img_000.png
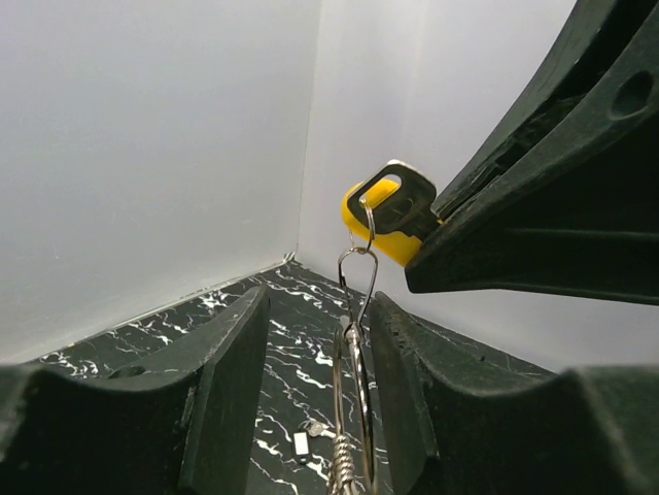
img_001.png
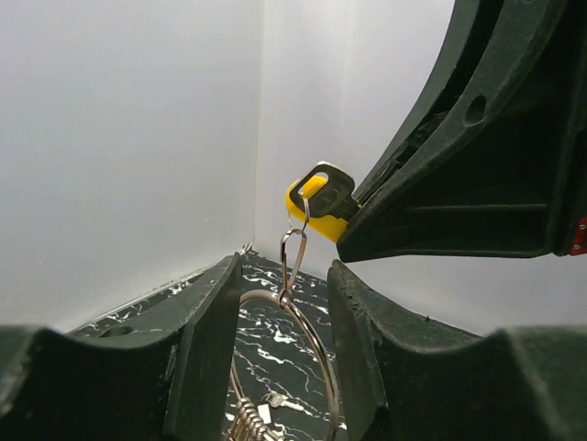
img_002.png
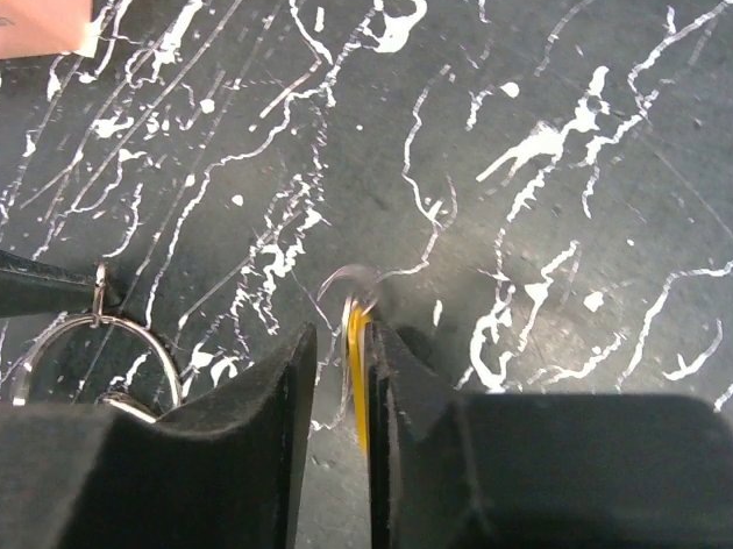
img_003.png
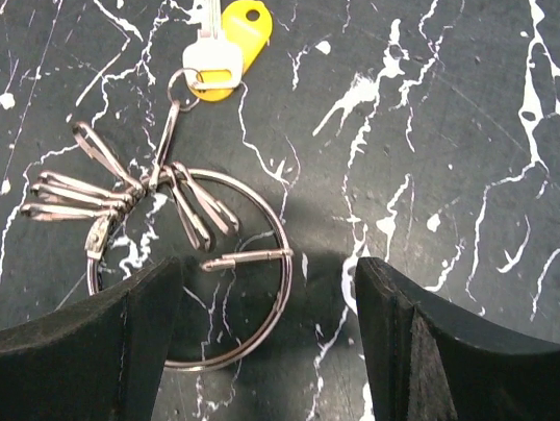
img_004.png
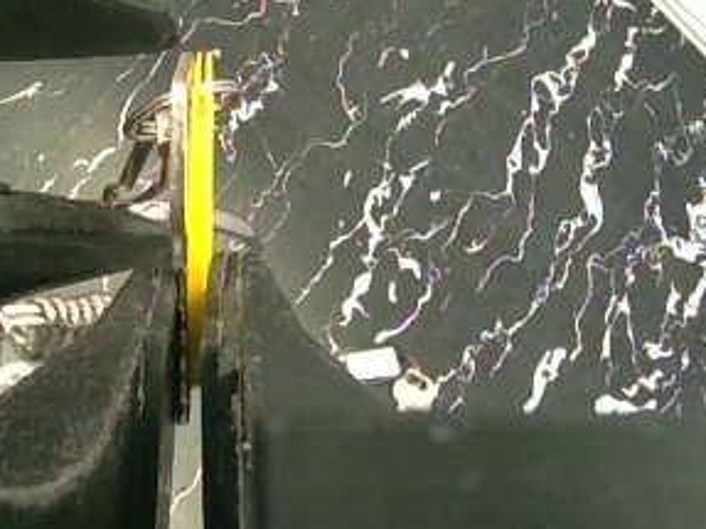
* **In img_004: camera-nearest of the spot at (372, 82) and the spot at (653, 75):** spot at (372, 82)
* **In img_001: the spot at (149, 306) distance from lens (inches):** 27.4
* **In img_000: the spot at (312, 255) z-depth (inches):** 39.0
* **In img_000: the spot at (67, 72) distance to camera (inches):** 20.7
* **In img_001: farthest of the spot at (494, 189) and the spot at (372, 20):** spot at (372, 20)
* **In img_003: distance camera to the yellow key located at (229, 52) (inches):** 6.8
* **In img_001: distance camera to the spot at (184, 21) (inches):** 26.7
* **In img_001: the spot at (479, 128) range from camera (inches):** 4.1
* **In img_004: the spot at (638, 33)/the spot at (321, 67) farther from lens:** spot at (638, 33)
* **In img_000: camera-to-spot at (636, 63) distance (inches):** 3.2
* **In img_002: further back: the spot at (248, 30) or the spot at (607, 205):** spot at (248, 30)
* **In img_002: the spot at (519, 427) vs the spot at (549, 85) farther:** spot at (549, 85)
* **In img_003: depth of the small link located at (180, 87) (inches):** 6.9
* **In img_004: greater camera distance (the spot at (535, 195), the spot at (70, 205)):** spot at (535, 195)
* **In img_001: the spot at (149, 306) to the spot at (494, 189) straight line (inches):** 27.1
